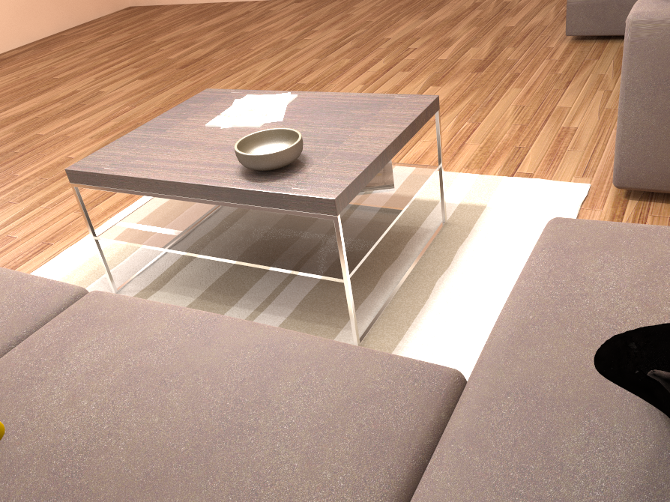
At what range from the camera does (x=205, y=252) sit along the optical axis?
2326 millimetres

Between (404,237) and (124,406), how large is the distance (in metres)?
1.68

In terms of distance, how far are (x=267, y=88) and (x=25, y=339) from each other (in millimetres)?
3562

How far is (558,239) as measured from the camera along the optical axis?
1584 mm

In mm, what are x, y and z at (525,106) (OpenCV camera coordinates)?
(1093, -831, 3807)

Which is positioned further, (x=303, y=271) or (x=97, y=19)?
(x=97, y=19)

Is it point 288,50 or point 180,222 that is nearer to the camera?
point 180,222

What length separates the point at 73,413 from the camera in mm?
1240

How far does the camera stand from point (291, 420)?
45.6 inches

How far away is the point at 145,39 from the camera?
6.86 metres

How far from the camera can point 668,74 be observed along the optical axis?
240 centimetres

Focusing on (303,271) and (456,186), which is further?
(456,186)

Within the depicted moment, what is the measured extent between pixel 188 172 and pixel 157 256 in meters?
0.78

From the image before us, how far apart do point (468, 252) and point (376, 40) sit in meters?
3.43

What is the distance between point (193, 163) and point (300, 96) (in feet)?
2.18

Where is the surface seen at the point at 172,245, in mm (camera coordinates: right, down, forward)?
(-586, -20, 2409)

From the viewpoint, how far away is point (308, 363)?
1295 mm

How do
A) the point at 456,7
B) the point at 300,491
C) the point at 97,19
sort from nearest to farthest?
the point at 300,491
the point at 456,7
the point at 97,19

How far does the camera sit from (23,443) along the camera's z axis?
1.20 metres

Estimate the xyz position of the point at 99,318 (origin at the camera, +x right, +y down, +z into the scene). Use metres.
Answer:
(-0.55, 0.16, 1.54)

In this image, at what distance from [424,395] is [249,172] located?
1162mm

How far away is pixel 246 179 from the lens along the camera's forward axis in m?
2.09

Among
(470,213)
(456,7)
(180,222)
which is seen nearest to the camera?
(180,222)
